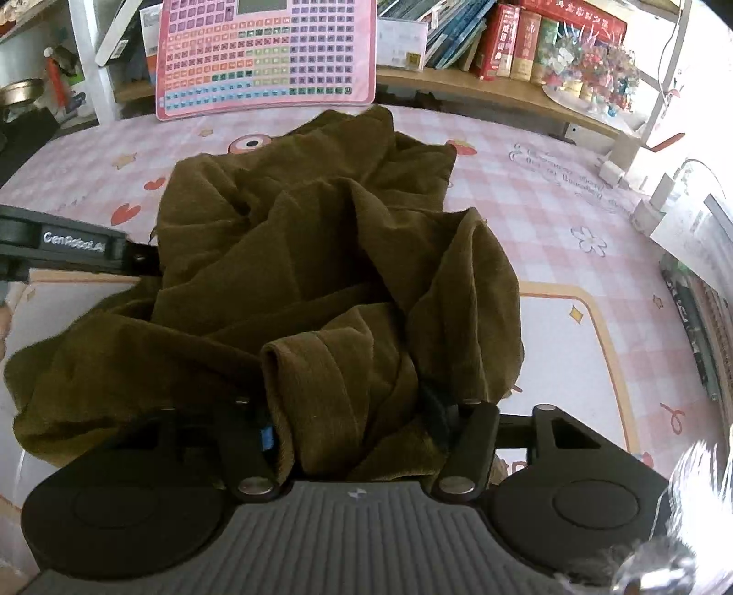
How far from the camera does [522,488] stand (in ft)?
0.169

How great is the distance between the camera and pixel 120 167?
1.041ft

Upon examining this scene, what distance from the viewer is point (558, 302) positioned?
8.78 inches

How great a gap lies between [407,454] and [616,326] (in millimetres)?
220

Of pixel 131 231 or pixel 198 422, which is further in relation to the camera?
pixel 131 231

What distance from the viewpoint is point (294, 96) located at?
0.389 metres

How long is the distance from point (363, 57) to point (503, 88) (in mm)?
226

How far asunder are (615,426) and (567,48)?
0.520 meters

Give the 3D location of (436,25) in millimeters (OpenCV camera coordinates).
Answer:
(122, -416, 371)

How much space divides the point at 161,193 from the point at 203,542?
12.84 inches

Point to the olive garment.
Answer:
[293,256]

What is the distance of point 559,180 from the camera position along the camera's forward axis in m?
0.329

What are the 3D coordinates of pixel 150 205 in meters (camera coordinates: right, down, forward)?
(-0.192, -0.094, 0.270)

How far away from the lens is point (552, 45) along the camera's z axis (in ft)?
1.121

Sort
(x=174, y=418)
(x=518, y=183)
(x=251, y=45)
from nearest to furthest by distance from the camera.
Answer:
1. (x=174, y=418)
2. (x=518, y=183)
3. (x=251, y=45)

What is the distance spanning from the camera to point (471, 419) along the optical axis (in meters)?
0.082

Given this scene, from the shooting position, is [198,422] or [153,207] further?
[153,207]

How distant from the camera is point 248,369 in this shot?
0.126 meters
